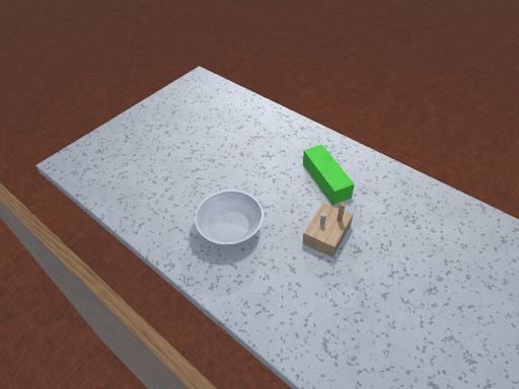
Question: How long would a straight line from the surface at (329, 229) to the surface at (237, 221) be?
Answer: 19.3 cm

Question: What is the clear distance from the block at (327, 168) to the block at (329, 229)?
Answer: 3.2 cm

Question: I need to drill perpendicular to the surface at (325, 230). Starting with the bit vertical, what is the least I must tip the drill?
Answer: 1°

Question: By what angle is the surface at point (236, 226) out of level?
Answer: 0°

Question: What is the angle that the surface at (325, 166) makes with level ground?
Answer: 0°

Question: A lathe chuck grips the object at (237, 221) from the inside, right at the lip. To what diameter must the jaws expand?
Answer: 13.1 cm

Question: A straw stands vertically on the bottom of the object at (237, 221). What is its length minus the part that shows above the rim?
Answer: 3.5 cm

